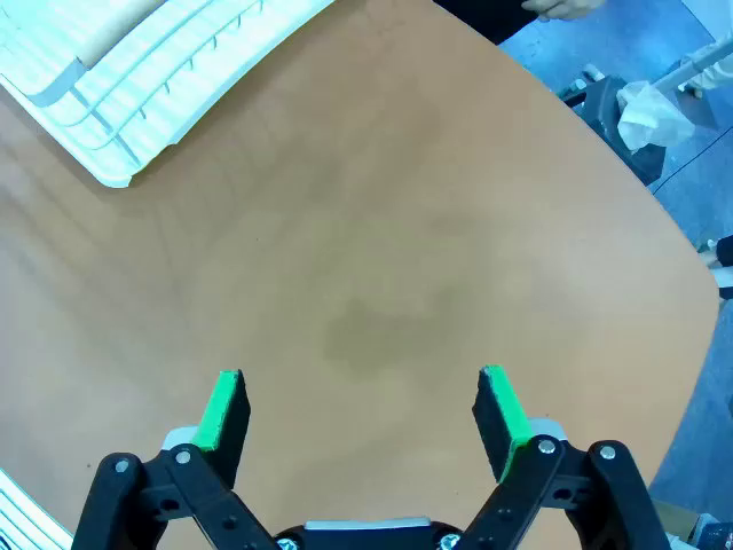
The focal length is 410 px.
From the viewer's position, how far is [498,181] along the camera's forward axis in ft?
1.11

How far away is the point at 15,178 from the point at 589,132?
55.9 cm

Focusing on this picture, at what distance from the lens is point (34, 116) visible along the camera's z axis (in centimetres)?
26.7

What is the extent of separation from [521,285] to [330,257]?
16.1 centimetres

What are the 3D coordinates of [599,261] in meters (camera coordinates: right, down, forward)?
(0.220, -0.020, 0.351)

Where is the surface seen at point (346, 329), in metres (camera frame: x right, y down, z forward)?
(-0.016, 0.035, 0.308)

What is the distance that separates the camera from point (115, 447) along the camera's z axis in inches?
10.61

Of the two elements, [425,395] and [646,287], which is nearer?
[425,395]

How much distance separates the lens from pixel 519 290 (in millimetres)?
334

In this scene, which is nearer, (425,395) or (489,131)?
(425,395)

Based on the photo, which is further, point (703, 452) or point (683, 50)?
point (683, 50)

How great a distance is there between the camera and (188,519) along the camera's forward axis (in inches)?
10.76

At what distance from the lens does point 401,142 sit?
32.8 centimetres

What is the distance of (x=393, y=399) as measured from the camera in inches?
12.16

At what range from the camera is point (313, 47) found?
1.064 feet

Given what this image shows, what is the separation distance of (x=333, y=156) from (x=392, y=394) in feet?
0.63

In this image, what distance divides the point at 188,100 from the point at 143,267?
0.14 m
